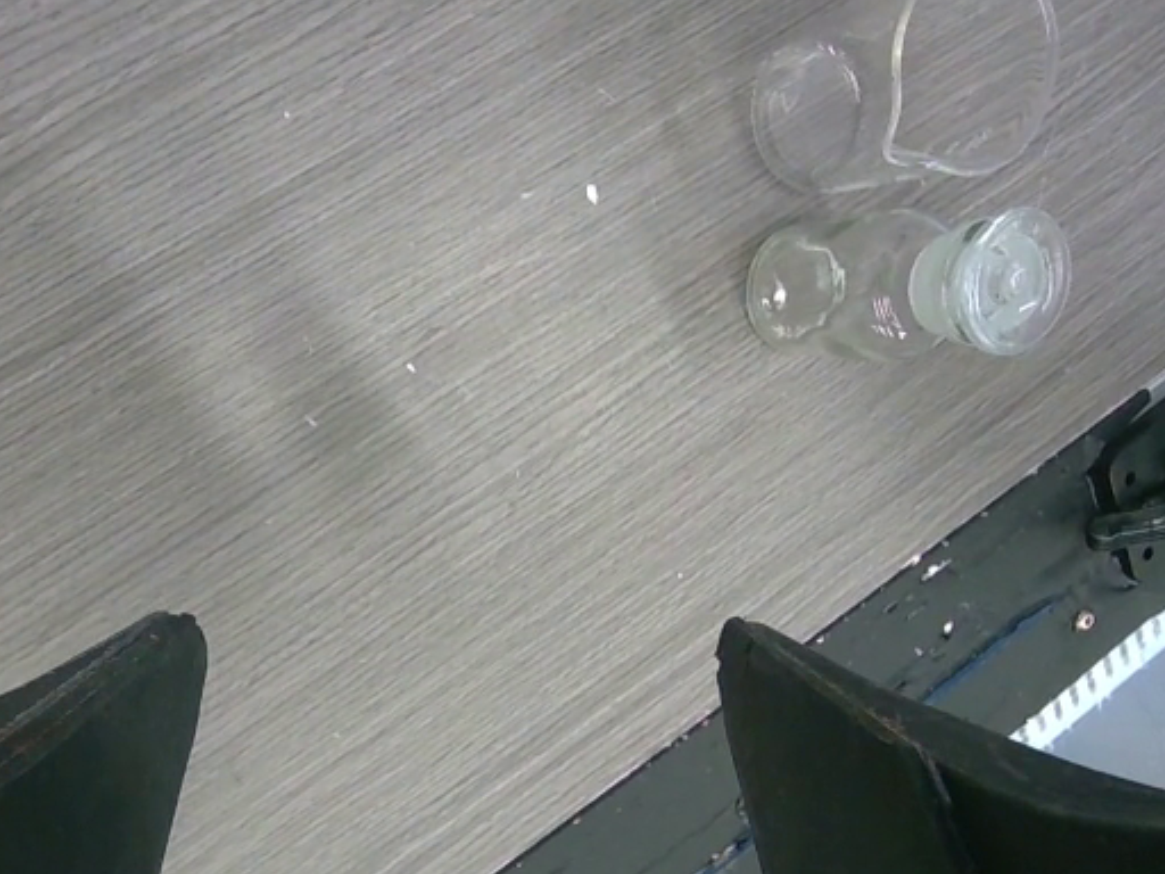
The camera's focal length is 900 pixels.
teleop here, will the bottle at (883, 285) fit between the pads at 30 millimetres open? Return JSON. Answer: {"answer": false}
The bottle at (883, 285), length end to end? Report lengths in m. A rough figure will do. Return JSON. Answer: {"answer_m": 0.10}
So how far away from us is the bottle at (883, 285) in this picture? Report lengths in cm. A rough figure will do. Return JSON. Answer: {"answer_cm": 26}
